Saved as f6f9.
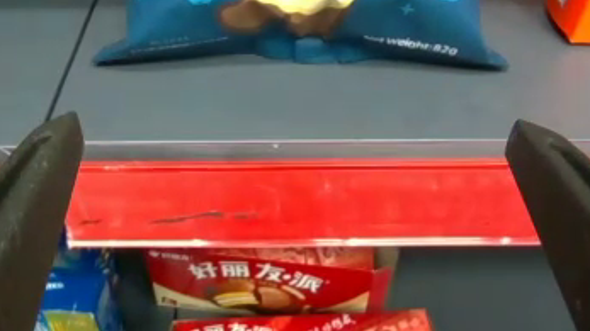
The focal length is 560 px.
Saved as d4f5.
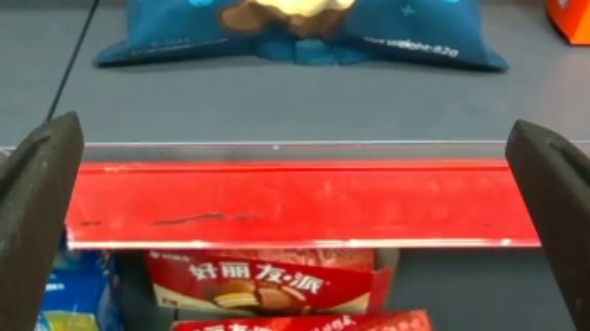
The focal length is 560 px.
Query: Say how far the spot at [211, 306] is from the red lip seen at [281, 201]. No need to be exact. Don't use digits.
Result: Forty-one centimetres.
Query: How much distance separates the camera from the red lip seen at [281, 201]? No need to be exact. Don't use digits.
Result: Twenty-five centimetres.
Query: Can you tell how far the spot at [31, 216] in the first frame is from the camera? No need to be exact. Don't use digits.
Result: Nine centimetres.
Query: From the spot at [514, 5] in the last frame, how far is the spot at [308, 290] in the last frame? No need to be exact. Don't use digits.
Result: Thirty-six centimetres.
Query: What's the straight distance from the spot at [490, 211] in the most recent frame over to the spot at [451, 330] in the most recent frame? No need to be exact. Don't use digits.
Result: Forty-two centimetres.
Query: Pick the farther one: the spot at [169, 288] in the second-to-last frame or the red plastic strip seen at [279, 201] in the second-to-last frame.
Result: The spot at [169, 288] in the second-to-last frame.
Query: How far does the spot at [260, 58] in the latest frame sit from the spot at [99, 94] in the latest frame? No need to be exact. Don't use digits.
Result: Eight centimetres.
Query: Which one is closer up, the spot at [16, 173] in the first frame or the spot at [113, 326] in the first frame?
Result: The spot at [16, 173] in the first frame.
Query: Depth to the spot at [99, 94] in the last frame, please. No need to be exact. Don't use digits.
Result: Twenty-seven centimetres.
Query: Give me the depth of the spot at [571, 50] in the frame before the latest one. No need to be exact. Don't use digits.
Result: Thirty centimetres.
